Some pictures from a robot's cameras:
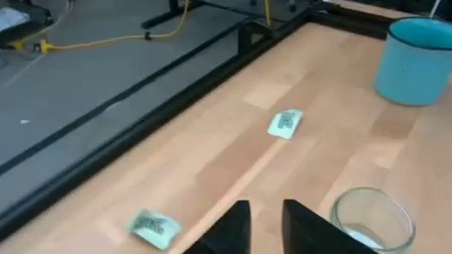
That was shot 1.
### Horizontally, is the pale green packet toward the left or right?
left

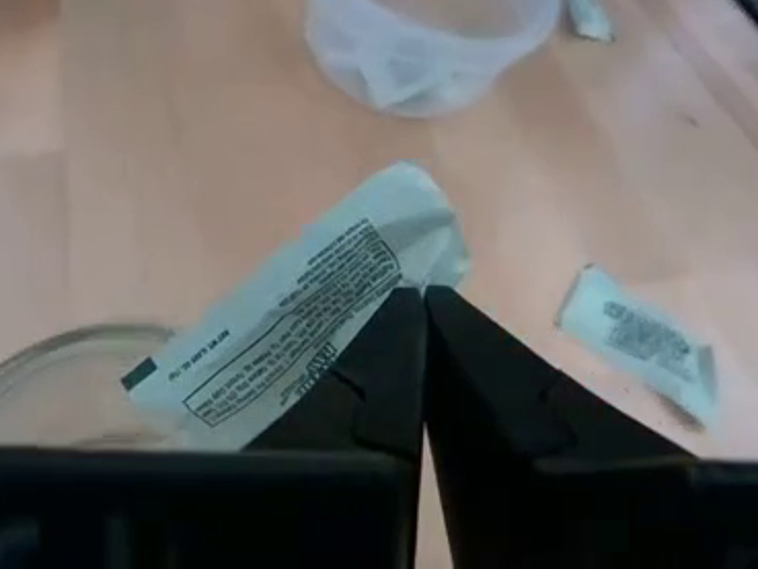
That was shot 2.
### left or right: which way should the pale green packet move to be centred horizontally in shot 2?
left

